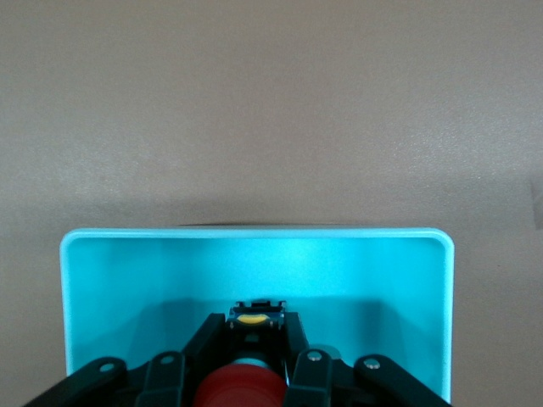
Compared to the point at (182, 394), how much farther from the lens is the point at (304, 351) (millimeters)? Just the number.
20
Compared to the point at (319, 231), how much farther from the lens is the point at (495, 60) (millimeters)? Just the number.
54
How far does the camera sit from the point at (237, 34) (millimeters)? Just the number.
181
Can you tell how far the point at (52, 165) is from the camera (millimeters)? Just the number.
192
